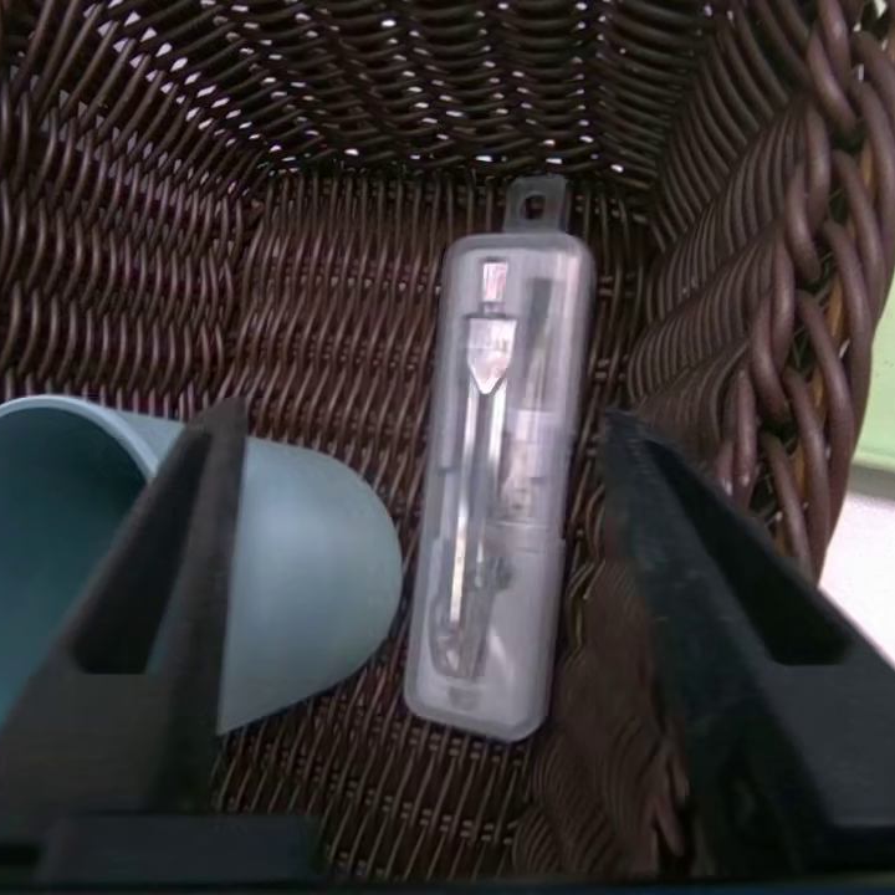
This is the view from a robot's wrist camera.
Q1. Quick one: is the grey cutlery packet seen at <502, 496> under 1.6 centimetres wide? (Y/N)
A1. N.

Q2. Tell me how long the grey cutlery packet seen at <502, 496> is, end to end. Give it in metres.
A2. Estimated 0.154 metres.

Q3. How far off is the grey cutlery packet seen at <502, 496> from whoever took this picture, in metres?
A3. Roughly 0.215 metres.

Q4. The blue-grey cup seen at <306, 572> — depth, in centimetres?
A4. Somewhere near 17.4 centimetres.

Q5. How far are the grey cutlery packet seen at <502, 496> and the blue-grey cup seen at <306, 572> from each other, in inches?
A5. Roughly 2.6 inches in a straight line.

